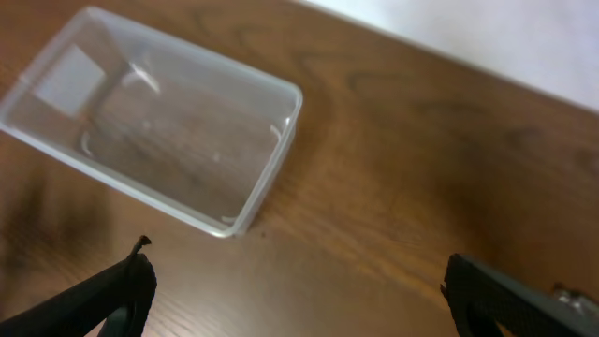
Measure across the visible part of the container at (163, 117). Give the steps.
Real span ≈ 19.1 cm
Opposite edges: (114, 188), (185, 42)
Apparent span = sqrt((185 - 114)^2 + (188 - 42)^2) = 162 px
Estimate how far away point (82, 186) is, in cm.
42.0
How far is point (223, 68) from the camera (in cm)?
36.0
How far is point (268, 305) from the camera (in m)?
0.37
